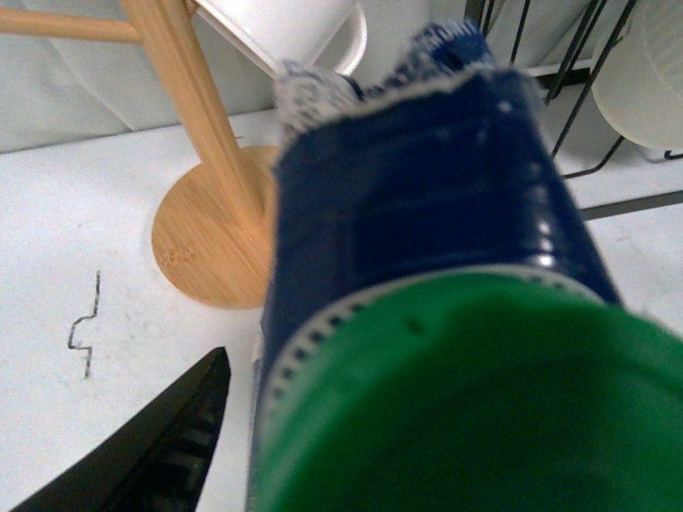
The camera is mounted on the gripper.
Operator: distance camera the cap at (470, 405)
(a) 0.019 meters
(b) 0.038 meters
(c) 0.160 meters
(d) 0.078 meters
Robot: (d)
Operator: How far is the surface at (69, 475) from me, looking through this camera?
(a) 0.063 meters
(b) 0.284 meters
(c) 0.133 meters
(d) 0.606 meters
Robot: (a)
Operator: Work out how far the cap at (470, 405) is from the surface at (102, 288).
(a) 0.264 meters
(b) 0.186 meters
Robot: (a)
Operator: Of the surface at (632, 56) and the surface at (181, 317), which is a longer way from the camera?
(a) the surface at (632, 56)
(b) the surface at (181, 317)
Robot: (b)
Operator: Find the distance between the surface at (69, 475) and the surface at (134, 253).
(a) 0.136 meters
(b) 0.247 meters
(c) 0.075 meters
Robot: (b)
